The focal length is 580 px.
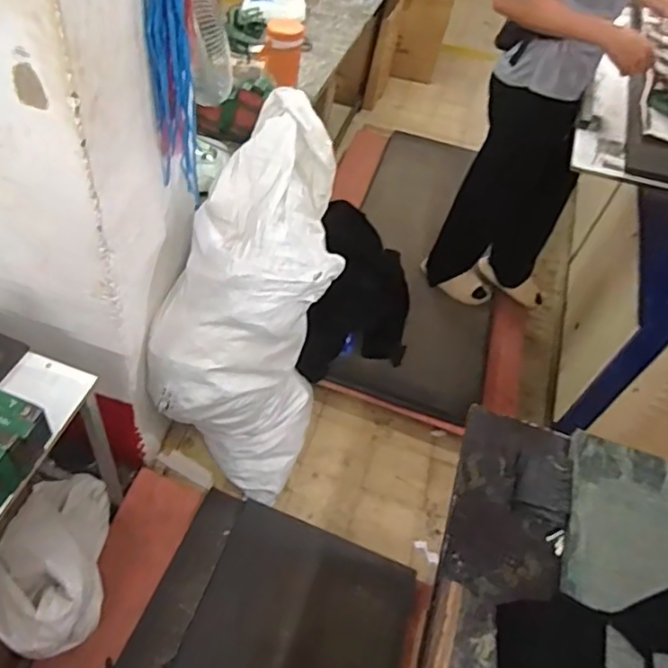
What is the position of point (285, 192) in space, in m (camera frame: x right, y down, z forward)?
(-0.119, -0.322, 1.293)

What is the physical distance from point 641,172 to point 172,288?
1177 millimetres

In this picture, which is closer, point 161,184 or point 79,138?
point 79,138

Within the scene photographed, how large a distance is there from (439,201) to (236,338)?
155.6cm

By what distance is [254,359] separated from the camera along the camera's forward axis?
1.417m

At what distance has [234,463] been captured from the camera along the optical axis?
1.747 meters

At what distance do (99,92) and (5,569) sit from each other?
111.1 centimetres

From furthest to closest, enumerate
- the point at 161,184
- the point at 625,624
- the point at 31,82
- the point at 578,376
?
the point at 578,376, the point at 161,184, the point at 31,82, the point at 625,624

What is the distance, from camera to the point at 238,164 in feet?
4.161

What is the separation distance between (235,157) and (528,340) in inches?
63.58

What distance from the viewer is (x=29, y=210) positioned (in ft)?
3.492

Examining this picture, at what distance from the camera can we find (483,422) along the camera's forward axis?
35.48 inches

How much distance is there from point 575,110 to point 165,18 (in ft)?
3.721

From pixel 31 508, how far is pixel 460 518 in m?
1.254

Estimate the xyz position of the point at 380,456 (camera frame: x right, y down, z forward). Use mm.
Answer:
(139, 406, 1985)

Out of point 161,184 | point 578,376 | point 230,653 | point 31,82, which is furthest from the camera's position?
point 578,376

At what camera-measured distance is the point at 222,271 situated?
1.259m

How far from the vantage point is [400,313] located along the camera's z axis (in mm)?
2093

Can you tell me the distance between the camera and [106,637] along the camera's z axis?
1.402 metres

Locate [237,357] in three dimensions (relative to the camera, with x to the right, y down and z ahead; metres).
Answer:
(-0.243, 0.055, 1.383)

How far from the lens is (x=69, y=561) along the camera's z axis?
1.287m

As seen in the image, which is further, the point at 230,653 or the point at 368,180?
the point at 368,180

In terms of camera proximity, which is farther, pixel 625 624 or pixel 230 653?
pixel 230 653
